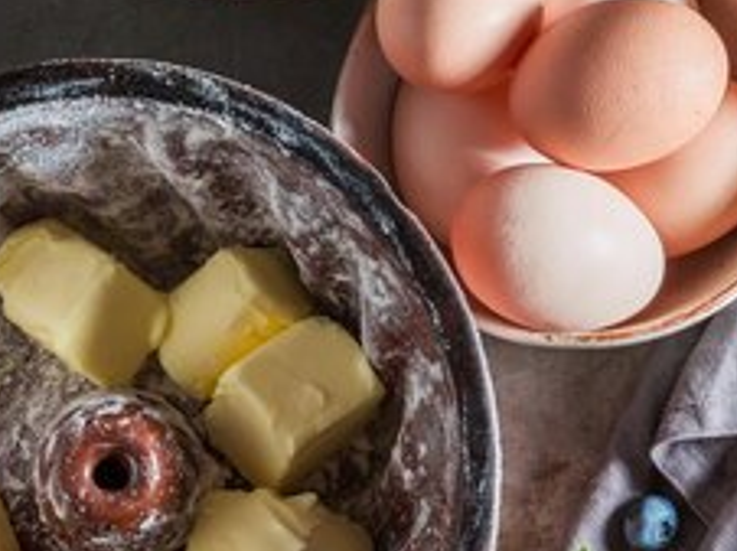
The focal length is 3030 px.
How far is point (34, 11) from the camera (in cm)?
85.2
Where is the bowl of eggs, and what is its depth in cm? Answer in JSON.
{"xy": [585, 112], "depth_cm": 74.4}
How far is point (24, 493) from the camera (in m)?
0.770
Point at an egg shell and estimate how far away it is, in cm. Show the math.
Position in the image: (617, 83)
Edges: (513, 115), (725, 50)
Apparent size = √((725 - 513)² + (115 - 50)²) = 222 px
Physical size ≈ 5.5 cm
Depth = focal length × physical size / apparent size = 3030 × 5.5 / 222 = 75.1 cm
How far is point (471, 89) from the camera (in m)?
0.776
